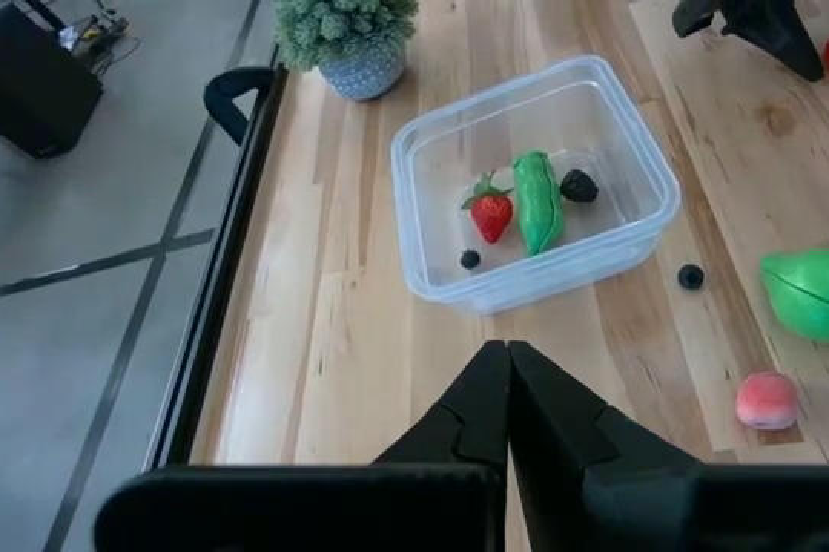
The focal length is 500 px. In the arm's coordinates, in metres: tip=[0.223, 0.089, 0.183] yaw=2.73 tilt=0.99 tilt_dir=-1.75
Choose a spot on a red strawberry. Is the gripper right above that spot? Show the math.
Red strawberry: at (490, 206)
Where the gripper would land: (614, 512)
Error right in the picture ≈ -0.053 m
Error up in the picture ≈ 0.207 m
Picture right, in the arm's axes = (cos(yaw), sin(yaw)) = (cos(2.73), sin(2.73)) = (-0.916, 0.400)
Picture up, in the arm's axes = (-sin(yaw), cos(yaw)) = (-0.400, -0.916)
Move = error right × picture right + error up × picture up = -0.053 × (-0.916, 0.400) + 0.207 × (-0.400, -0.916) = (-0.034, -0.211) m
New position = tip + move = (0.223, 0.089) + (-0.034, -0.211) = (0.189, -0.122) m
Length of the move = √((-0.034)² + (-0.211)²) = 0.214 m
Lined up (within 0.02 m)? 0.214 ≥ 0.02, so no
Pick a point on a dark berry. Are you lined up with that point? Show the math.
Dark berry: at (579, 189)
Where the gripper would land: (614, 512)
Error right in the picture ≈ 0.011 m, ignoring height (the point only appears left of the landing spot because of the viewpoint)
Error up in the picture ≈ 0.211 m
Picture right, in the arm's axes = (cos(yaw), sin(yaw)) = (cos(2.73), sin(2.73)) = (-0.916, 0.400)
Picture up, in the arm's axes = (-sin(yaw), cos(yaw)) = (-0.400, -0.916)
Move = error right × picture right + error up × picture up = 0.011 × (-0.916, 0.400) + 0.211 × (-0.400, -0.916) = (-0.094, -0.189) m
New position = tip + move = (0.223, 0.089) + (-0.094, -0.189) = (0.129, -0.100) m
Length of the move = √((-0.094)² + (-0.189)²) = 0.211 m
Lined up (within 0.02 m)? 0.211 ≥ 0.02, so no
